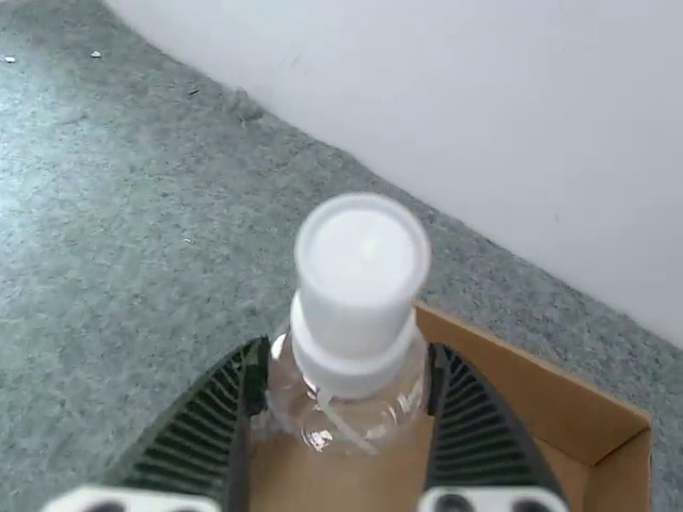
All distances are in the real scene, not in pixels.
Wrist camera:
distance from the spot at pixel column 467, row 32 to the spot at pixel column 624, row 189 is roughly 14.3 centimeters
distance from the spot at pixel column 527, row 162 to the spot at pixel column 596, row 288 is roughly 11.1 centimeters
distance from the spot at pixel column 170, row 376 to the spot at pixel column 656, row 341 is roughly 32.7 centimeters
